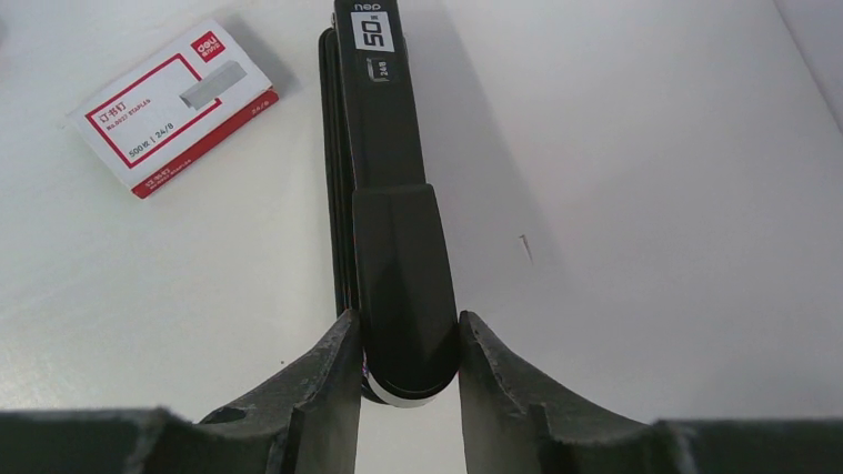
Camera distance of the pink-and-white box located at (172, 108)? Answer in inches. About 7.2 inches.
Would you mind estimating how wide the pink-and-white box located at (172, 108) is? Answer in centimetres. Looks like 4.1 centimetres.
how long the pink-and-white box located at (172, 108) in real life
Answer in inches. Maybe 2.7 inches.
